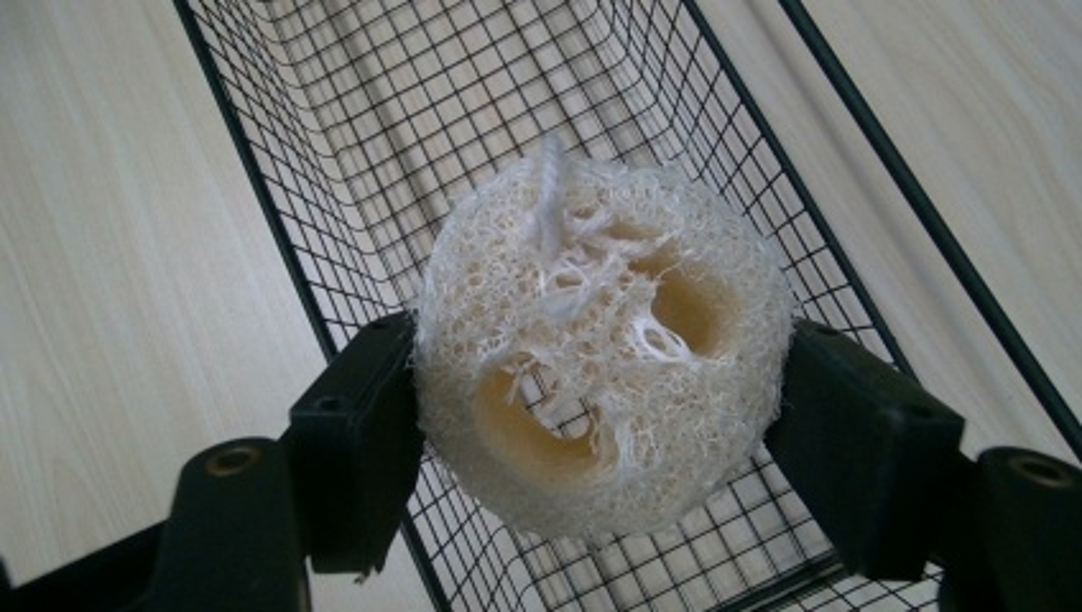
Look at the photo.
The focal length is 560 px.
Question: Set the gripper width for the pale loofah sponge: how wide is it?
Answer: 55 millimetres

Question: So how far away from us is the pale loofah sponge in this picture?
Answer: 74 millimetres

